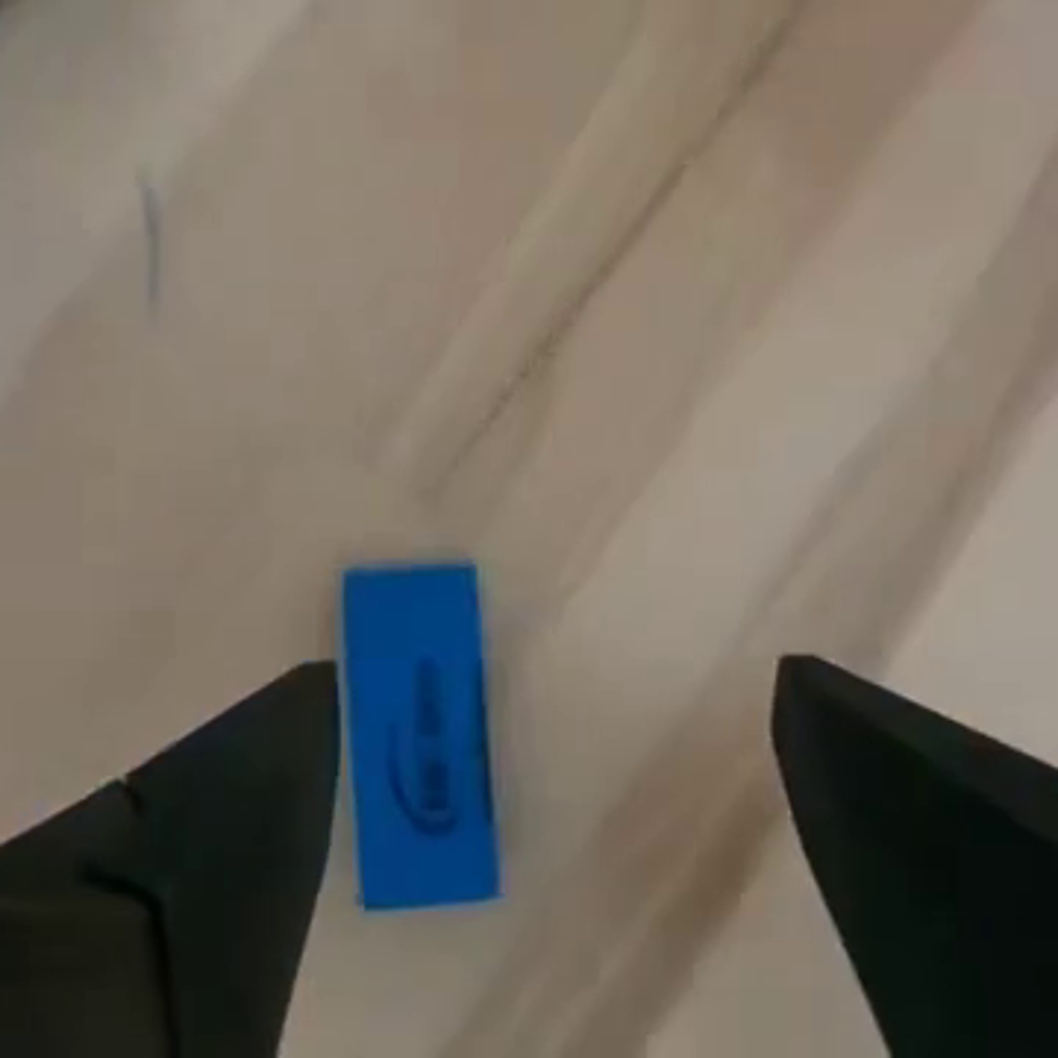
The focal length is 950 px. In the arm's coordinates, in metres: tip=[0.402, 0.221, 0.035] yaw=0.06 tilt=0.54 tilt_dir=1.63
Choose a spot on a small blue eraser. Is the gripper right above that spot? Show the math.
Small blue eraser: at (409, 603)
Where the gripper would land: (531, 698)
Gap right in the image: about -0.018 m
Gap up in the image: about 0.014 m
Image right, in the arm's axes = (cos(yaw), sin(yaw)) = (cos(0.06), sin(0.06)) = (0.998, 0.060)
Image up, in the arm's axes = (-sin(yaw), cos(yaw)) = (-0.060, 0.998)
Move = gap right * image right + gap up * image up = -0.018 * (0.998, 0.060) + 0.014 * (-0.060, 0.998) = (-0.019, 0.013) m
New position = tip + move = (0.402, 0.221) + (-0.019, 0.013) = (0.383, 0.234) m
Length of the move = sqrt((-0.019)^2 + 0.013^2) = 0.023 m
Lined up (within 0.02 m)? 0.023 >= 0.02, so no
